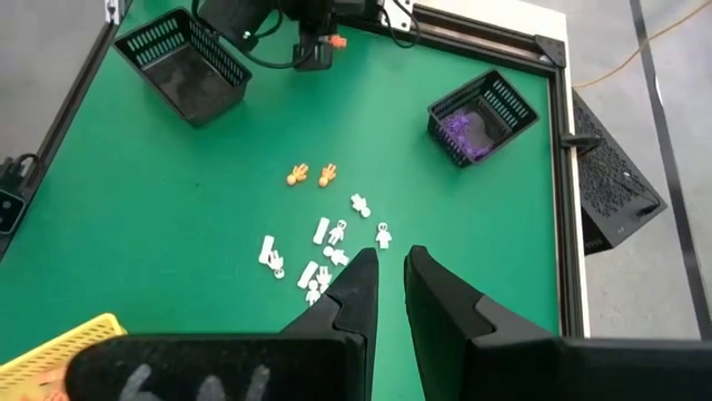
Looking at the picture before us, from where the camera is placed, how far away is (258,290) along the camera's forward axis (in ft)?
1.478

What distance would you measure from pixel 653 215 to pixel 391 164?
0.850 m

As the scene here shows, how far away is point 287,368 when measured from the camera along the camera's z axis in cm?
3.6

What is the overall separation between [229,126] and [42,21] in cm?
150.8

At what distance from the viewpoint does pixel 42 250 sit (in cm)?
42.3

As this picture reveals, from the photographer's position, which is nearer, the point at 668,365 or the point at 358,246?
the point at 668,365

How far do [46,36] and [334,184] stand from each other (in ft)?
5.234

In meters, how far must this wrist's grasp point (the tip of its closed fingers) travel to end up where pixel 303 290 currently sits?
0.371

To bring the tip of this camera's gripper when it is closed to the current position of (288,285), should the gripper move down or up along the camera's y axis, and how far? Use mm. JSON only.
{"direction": "down", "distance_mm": 88}

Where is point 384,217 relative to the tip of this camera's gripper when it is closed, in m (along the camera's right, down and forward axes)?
(0.027, 0.004, 0.406)

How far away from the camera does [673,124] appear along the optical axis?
6.564 feet

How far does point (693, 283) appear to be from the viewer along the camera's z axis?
5.306 ft

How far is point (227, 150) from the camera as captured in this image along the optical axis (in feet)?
1.670

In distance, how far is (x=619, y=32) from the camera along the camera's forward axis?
7.230ft

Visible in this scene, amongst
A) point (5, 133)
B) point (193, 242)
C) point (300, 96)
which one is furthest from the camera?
point (5, 133)

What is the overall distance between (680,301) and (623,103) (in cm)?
107.2

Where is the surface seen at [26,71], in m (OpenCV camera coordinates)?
(-1.234, -0.483, 1.334)

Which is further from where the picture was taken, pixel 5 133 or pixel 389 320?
pixel 5 133

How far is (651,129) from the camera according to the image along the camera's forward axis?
1955 mm

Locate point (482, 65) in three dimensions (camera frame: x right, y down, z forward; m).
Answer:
(0.224, -0.246, 0.651)

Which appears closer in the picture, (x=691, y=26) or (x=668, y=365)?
(x=668, y=365)

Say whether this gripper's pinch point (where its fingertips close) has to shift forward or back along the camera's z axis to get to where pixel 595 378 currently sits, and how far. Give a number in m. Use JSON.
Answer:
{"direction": "back", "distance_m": 0.073}

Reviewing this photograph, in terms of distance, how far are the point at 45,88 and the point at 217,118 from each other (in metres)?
1.281

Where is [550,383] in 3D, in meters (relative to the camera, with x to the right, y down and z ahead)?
(0.021, 0.020, 0.039)

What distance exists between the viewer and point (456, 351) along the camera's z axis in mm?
65

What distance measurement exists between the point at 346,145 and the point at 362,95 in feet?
0.317

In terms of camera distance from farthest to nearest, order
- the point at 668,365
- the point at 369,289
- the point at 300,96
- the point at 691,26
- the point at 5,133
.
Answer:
1. the point at 691,26
2. the point at 5,133
3. the point at 300,96
4. the point at 369,289
5. the point at 668,365
